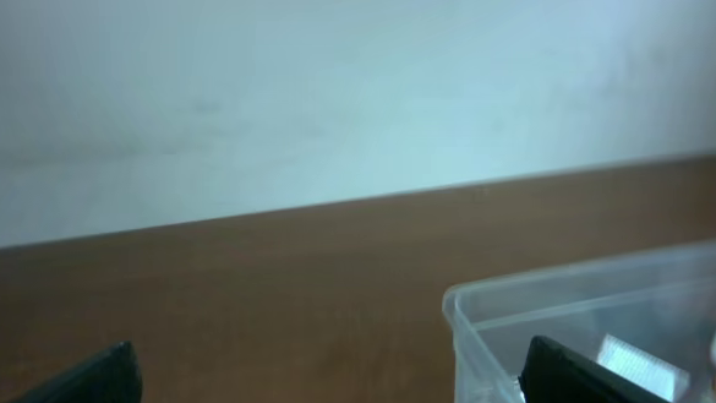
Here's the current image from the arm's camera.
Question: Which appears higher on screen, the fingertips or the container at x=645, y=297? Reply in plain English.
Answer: In the image, the container at x=645, y=297 appears higher than the fingertips.

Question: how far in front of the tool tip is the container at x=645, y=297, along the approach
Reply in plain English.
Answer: I'd say 16.8 cm.

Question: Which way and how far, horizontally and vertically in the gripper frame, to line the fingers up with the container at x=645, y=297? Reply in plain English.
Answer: You'd move 23.2 cm to the right and 10.9 cm down.

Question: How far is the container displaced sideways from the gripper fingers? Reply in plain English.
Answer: Best guess: 23.2 cm to the right.

